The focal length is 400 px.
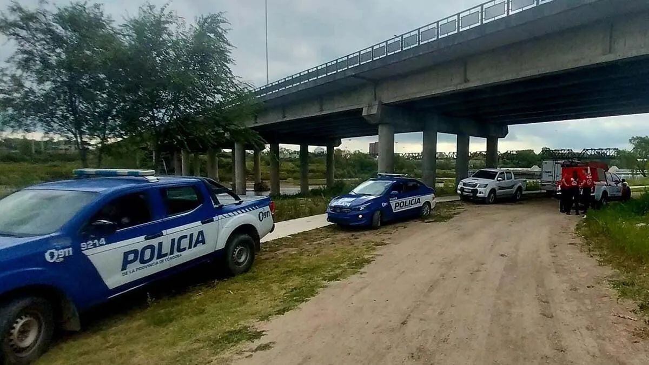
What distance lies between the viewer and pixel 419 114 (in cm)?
2645

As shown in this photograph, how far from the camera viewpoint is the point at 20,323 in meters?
3.94

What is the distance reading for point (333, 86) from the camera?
24844 mm

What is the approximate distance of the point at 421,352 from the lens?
409 centimetres

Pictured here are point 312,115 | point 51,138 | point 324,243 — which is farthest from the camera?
point 312,115

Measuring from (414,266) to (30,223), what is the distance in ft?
20.3

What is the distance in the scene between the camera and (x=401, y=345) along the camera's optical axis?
14.0 feet

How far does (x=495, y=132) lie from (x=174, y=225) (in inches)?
1247

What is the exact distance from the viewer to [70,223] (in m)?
4.56

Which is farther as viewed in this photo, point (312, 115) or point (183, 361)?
point (312, 115)

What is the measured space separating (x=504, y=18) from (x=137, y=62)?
1302 centimetres

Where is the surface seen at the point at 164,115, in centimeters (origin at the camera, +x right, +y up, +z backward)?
(-558, 234, -1385)

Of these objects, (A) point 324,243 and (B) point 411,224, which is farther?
(B) point 411,224

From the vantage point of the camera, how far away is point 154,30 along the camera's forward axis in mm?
12836

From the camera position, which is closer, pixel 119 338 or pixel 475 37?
pixel 119 338

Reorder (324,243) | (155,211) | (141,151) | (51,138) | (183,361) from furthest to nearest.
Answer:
(141,151)
(51,138)
(324,243)
(155,211)
(183,361)

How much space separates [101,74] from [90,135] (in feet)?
6.81

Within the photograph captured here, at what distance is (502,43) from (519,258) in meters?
11.1

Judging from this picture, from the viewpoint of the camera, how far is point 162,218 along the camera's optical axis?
5.67 m

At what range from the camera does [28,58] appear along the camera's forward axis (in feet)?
37.6

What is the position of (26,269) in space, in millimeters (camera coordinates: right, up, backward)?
(-2978, -871, -3965)

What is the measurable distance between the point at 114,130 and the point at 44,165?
16.5 ft

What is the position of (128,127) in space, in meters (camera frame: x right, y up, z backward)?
(-6.46, 1.82, -13.10)
